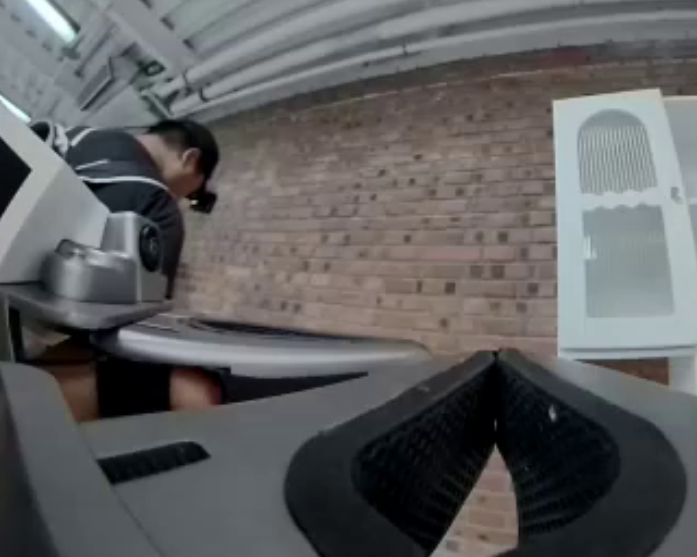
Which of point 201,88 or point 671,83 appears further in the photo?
point 201,88

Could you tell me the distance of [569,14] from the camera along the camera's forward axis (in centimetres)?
82.8

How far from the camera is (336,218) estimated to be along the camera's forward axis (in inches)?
56.41

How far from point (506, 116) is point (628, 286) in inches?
34.70

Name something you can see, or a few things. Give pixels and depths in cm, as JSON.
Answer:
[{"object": "cabinet door", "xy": [624, 216], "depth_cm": 52.3}]

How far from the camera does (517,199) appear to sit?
984mm

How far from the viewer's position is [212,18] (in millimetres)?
1912

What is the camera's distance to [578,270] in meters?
0.569

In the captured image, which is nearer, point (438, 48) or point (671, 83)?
point (671, 83)

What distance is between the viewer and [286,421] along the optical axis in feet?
0.250

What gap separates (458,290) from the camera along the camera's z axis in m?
1.051

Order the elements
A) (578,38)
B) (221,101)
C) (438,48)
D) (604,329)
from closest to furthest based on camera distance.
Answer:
(604,329)
(578,38)
(438,48)
(221,101)

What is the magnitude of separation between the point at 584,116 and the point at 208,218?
2014 mm

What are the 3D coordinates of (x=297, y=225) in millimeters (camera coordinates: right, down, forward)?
(-235, -233, 1563)

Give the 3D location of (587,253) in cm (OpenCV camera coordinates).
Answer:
(48.4, -3.2, 56.5)

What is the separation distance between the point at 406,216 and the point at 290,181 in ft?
2.363

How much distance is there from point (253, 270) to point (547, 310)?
129.7cm

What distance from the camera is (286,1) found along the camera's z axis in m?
1.622
